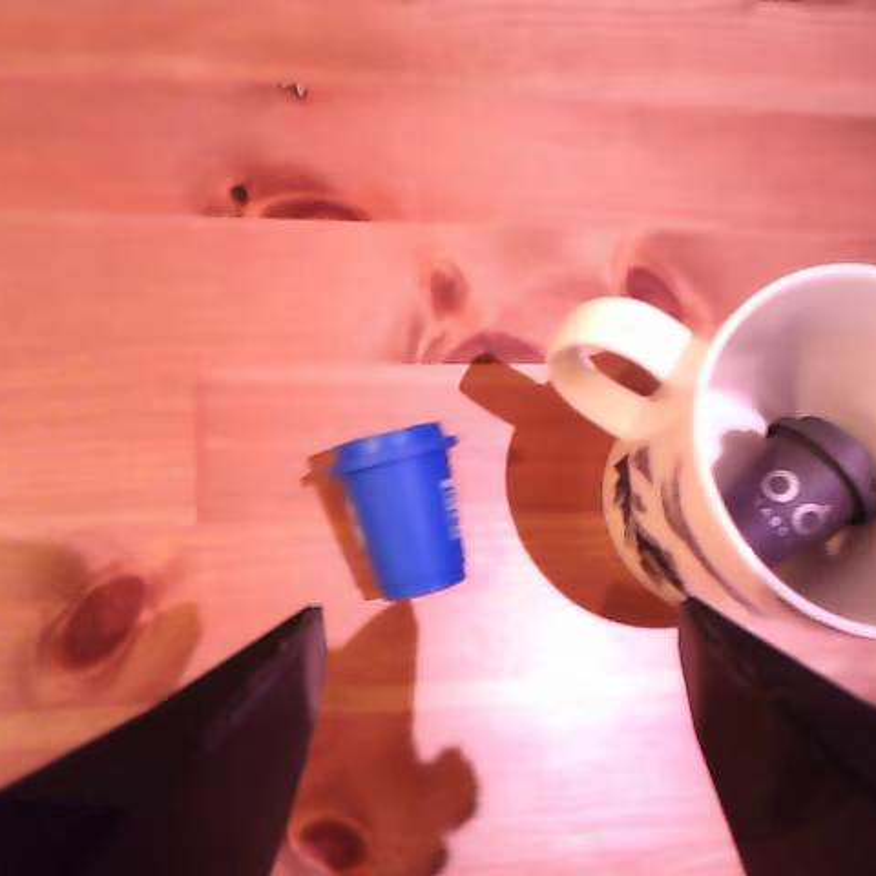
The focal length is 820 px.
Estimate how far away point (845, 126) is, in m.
0.298
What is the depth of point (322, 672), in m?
0.128
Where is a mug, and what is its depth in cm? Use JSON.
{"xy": [858, 347], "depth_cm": 21.2}
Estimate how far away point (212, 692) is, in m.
0.099
